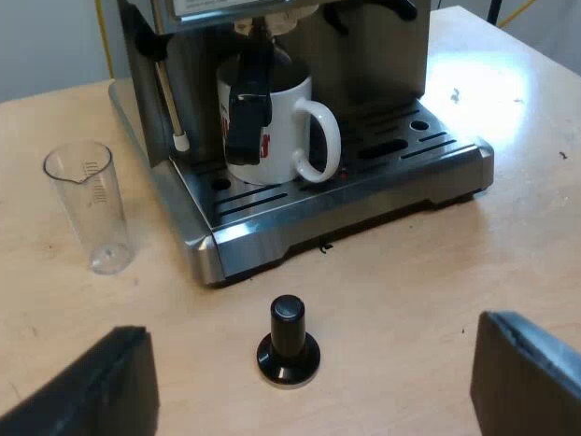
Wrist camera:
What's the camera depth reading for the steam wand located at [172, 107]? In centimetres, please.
49.1cm.
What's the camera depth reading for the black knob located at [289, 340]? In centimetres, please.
40.6cm.
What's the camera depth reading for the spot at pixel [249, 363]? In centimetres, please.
44.2cm.
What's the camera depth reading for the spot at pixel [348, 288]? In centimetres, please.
49.9cm.
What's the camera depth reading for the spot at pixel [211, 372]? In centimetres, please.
43.7cm.
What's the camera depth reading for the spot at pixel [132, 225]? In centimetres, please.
55.7cm.
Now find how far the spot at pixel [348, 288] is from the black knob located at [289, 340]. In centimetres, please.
11.0cm.
